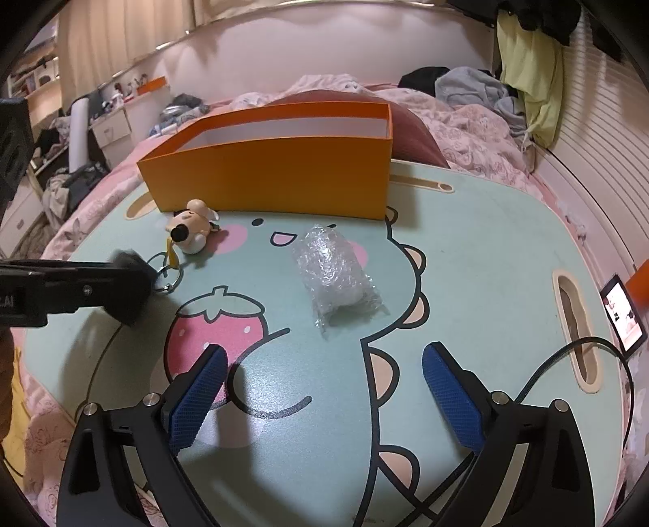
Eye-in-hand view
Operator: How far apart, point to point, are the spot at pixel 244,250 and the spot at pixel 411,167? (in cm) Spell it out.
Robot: Twenty centimetres
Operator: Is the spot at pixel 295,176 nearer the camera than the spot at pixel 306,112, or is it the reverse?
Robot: The spot at pixel 295,176
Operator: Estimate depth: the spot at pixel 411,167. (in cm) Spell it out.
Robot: Twenty-five centimetres
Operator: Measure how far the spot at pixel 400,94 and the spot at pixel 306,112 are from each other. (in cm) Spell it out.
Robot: Eighty centimetres
